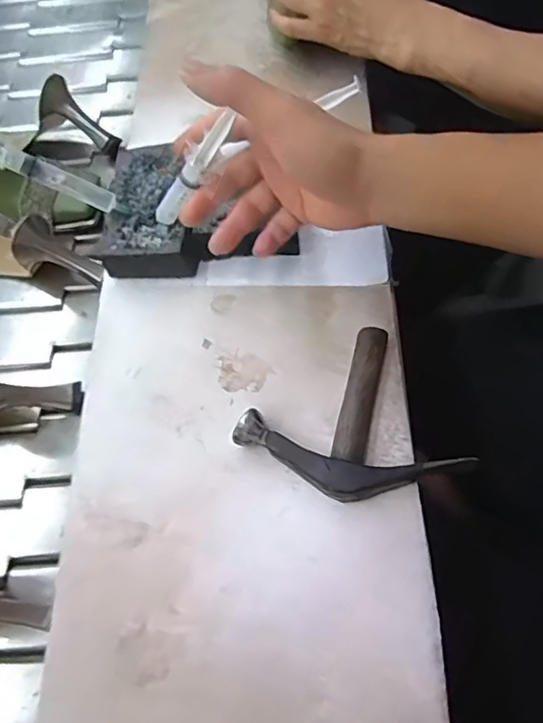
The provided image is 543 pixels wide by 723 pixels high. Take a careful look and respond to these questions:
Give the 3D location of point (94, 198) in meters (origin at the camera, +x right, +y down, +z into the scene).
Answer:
(-0.140, -0.136, 0.463)

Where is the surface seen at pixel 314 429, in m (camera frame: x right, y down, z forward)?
(0.037, 0.052, 0.400)

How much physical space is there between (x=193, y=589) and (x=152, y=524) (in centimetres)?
5.5

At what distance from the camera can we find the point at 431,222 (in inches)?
13.80

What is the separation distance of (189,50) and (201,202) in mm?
320

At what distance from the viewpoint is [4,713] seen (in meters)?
0.408

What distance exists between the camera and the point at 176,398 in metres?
0.430

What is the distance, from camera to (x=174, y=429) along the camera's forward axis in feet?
1.374

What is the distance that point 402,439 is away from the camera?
14.88 inches

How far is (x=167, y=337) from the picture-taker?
17.90 inches

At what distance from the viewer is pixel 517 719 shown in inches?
15.70

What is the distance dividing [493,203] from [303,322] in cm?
17.5

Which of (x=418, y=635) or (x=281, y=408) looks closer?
(x=418, y=635)

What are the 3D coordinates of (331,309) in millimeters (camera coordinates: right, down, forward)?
(55, -44, 434)

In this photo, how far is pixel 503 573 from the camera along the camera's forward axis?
0.470 meters

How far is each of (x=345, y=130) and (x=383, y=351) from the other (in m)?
0.162

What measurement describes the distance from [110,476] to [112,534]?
42 mm

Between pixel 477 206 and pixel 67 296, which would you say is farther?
pixel 67 296

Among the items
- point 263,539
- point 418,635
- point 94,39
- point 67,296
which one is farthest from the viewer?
point 94,39

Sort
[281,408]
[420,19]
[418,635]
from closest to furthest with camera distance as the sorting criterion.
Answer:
[418,635] < [281,408] < [420,19]

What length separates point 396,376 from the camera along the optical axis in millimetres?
401

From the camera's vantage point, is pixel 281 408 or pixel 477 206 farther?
pixel 281 408

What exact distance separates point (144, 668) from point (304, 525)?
0.130 m
